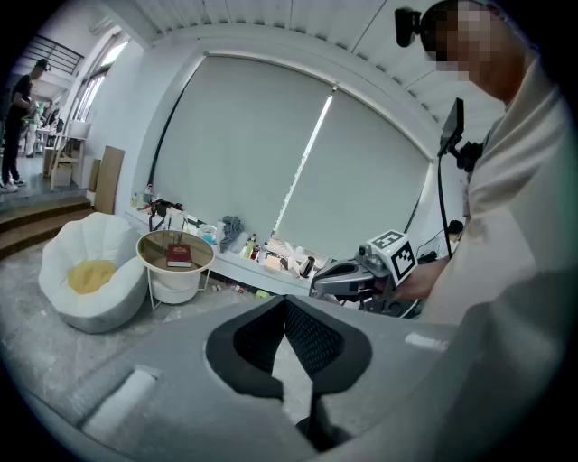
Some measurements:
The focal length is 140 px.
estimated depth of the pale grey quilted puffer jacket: not found
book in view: Y
